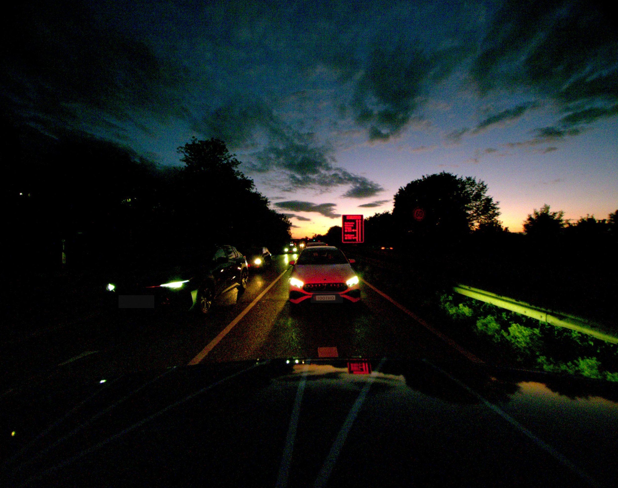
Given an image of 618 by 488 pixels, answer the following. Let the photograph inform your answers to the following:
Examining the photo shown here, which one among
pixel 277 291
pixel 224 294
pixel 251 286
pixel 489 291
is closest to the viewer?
pixel 489 291

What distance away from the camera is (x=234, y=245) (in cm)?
3663

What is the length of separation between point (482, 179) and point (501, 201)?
3636 millimetres

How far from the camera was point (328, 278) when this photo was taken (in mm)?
5392

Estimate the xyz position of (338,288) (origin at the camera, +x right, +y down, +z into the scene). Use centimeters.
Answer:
(66, 98, 496)

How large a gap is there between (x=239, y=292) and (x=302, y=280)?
3.10m

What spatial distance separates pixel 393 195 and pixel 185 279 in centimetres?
4079

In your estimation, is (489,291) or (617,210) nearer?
(489,291)

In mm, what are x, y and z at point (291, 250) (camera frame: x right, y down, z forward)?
(-2897, 1077, 37328)

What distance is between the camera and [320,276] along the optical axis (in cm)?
555

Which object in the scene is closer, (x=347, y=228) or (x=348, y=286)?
(x=348, y=286)

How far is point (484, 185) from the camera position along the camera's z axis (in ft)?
95.2

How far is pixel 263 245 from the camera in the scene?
63878mm

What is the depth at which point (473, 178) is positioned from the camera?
29828mm

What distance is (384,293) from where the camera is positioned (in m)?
7.27

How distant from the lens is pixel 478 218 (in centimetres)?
2758

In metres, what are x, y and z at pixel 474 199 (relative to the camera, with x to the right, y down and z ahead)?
(20.42, -5.54, 27.80)

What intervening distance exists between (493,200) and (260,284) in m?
32.6

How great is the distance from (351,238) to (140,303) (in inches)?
931

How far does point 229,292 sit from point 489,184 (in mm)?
35793

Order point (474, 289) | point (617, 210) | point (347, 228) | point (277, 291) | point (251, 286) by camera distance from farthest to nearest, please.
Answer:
point (617, 210) > point (347, 228) > point (251, 286) > point (277, 291) > point (474, 289)

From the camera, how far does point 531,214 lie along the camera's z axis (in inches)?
1196
